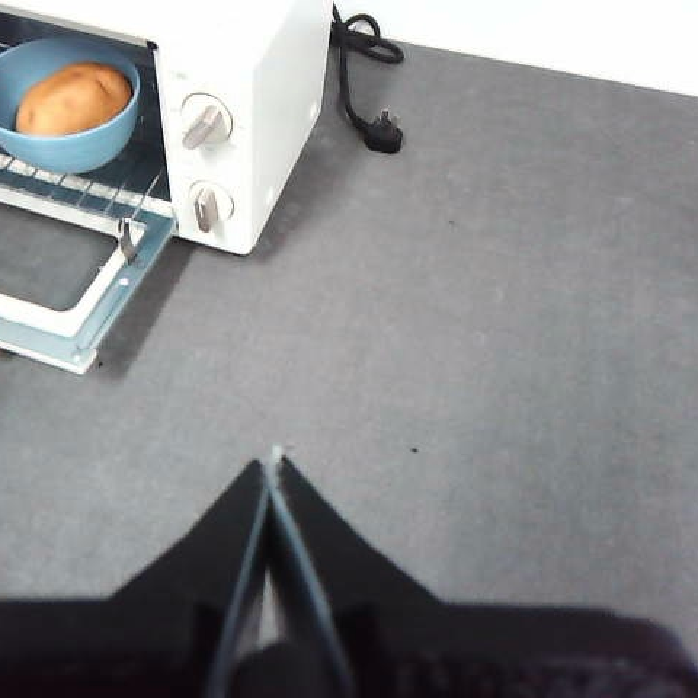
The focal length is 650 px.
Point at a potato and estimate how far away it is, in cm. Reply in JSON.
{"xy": [73, 98], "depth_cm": 47.2}
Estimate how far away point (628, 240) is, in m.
0.616
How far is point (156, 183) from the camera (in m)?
0.551
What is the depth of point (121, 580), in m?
0.421
